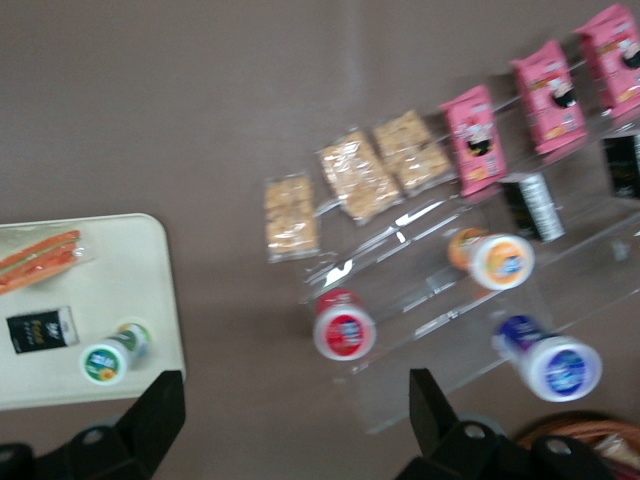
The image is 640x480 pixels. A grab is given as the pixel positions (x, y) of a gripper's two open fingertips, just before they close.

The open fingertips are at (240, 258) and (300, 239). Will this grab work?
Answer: No

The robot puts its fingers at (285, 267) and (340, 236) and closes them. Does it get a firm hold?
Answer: No

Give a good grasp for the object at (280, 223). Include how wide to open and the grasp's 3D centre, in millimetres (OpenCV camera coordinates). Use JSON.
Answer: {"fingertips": [[260, 218], [323, 213]], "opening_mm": 85, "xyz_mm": [-43, -32, 515]}

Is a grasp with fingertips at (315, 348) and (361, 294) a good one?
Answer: Yes

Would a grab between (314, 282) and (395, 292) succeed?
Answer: No

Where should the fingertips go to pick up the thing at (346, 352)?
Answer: [[304, 332], [379, 317]]

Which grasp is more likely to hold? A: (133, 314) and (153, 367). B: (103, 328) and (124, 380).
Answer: B

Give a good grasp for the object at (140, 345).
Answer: [[94, 333], [135, 375]]

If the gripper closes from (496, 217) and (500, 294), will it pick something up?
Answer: Yes

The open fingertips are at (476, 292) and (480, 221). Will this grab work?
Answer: Yes

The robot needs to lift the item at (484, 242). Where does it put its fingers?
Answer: [[474, 292], [505, 224]]

